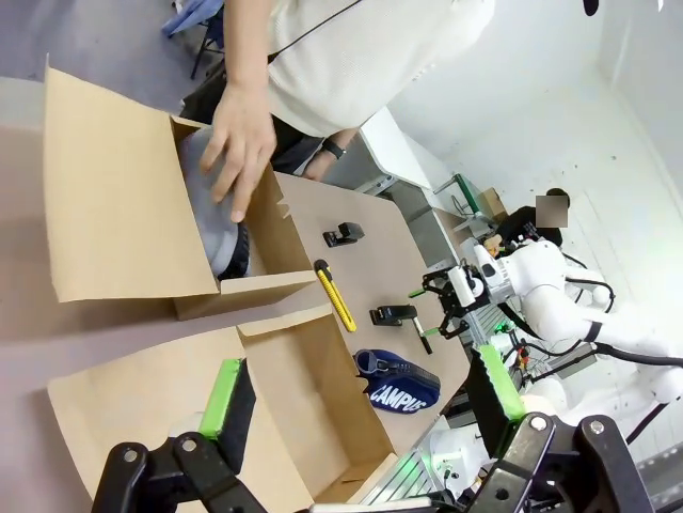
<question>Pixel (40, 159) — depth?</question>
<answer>It's 13.6 inches away.</answer>
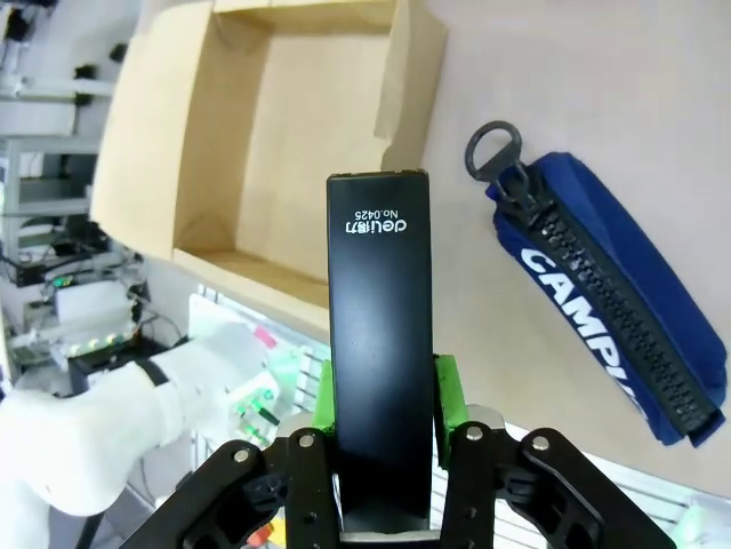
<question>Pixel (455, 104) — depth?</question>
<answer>It's 11.7 inches away.</answer>
